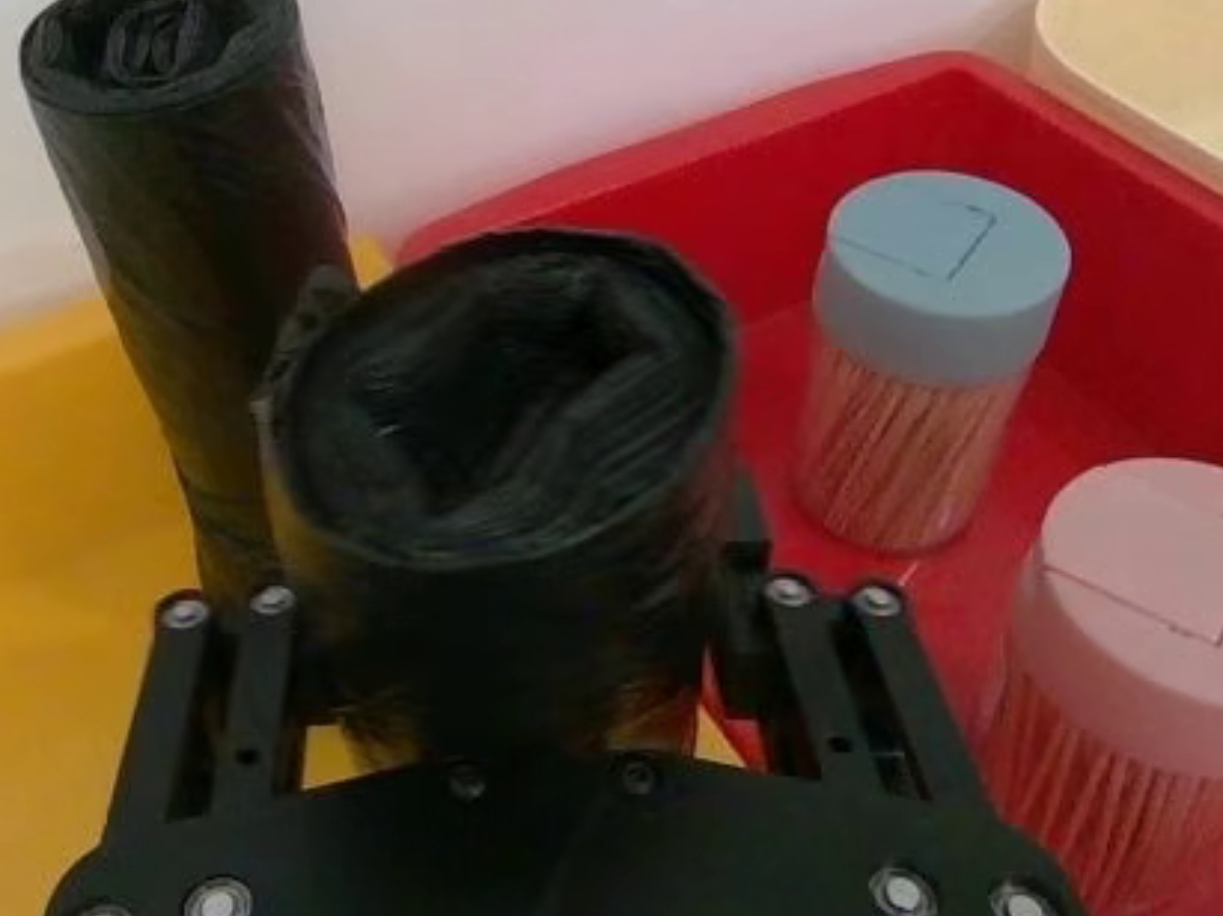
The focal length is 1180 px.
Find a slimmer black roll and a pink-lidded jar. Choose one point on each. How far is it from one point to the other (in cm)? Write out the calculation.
Slimmer black roll: at (168, 75), depth: about 17.3 cm
Pink-lidded jar: at (1197, 626), depth: about 18.3 cm
Gap in the image plane: about 18.0 cm
Depth gap = 18.3 - 17.3 = 1.0 cm
Distance = sqrt(gap in the image plane^2 + depth gap^2) = sqrt(18.0^2 + 1.0^2) = 18.0 cm
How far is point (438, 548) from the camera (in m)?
0.115
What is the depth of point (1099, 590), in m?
0.190
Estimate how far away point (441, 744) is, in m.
0.131
